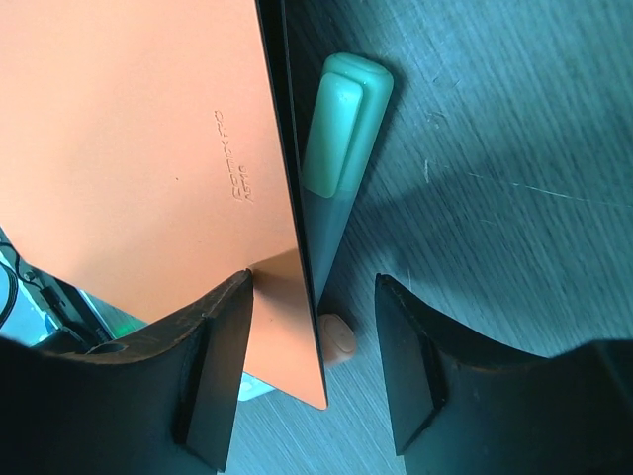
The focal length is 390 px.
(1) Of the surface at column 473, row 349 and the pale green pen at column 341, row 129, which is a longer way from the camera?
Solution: My answer is the pale green pen at column 341, row 129.
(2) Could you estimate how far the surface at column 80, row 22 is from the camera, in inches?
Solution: 5.3 in from the camera.
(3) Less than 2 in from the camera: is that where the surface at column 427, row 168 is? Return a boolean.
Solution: False
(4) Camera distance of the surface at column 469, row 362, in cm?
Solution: I'd say 6.3 cm.
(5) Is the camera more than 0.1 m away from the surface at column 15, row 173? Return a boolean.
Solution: True
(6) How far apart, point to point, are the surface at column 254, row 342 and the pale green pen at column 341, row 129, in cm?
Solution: Roughly 10.5 cm.
